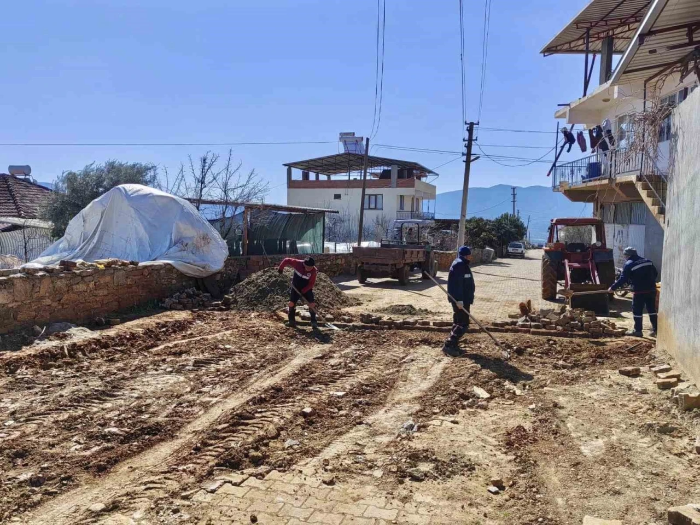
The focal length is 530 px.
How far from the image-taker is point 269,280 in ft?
40.0

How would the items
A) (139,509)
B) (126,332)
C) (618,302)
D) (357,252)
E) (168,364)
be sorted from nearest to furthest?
(139,509) → (168,364) → (126,332) → (618,302) → (357,252)

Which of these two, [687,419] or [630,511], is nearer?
[630,511]

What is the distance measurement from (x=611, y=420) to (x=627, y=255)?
504 cm

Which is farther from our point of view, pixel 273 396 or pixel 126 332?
pixel 126 332

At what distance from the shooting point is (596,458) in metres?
4.32

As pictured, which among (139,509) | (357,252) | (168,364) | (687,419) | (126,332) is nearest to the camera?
(139,509)

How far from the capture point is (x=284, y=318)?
10445 mm

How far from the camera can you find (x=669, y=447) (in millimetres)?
4484

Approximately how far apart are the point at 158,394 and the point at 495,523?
3.85m

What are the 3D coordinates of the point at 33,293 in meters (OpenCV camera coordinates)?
(-5.06, 0.50, 8.45)

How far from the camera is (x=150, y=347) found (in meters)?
8.06

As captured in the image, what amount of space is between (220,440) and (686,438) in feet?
13.3

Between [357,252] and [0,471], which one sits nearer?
[0,471]

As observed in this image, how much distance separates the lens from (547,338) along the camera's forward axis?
8.85 meters

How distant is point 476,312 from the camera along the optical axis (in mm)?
11797

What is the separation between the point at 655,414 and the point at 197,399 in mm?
4658

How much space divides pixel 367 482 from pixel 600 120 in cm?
2277

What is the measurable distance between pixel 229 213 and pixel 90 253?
440 cm

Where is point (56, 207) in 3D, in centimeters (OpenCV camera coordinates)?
(-1030, -193, 1853)

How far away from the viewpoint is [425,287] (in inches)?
679

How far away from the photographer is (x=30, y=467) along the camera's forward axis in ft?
13.1

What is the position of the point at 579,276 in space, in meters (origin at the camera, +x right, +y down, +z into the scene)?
(5.81, 0.37, 13.35)
